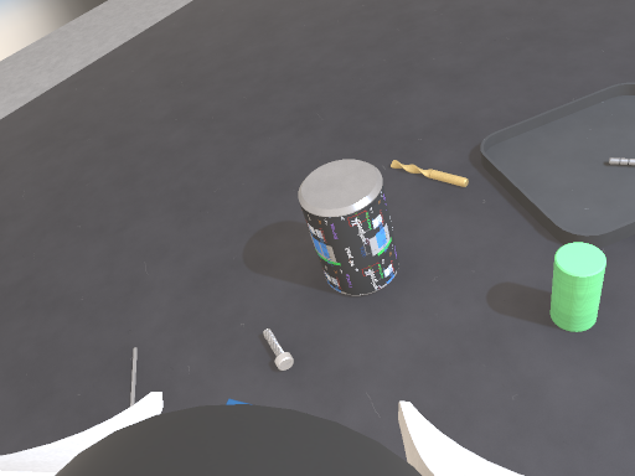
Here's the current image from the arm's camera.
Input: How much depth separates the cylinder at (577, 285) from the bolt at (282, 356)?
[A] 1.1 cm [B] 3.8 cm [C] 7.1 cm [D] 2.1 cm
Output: [C] 7.1 cm
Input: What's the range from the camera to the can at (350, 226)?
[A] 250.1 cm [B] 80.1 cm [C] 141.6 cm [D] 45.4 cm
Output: [D] 45.4 cm
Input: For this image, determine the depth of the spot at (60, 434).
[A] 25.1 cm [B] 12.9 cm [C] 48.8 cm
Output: [C] 48.8 cm
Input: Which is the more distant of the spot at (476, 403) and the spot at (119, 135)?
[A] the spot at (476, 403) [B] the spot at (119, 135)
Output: [B] the spot at (119, 135)
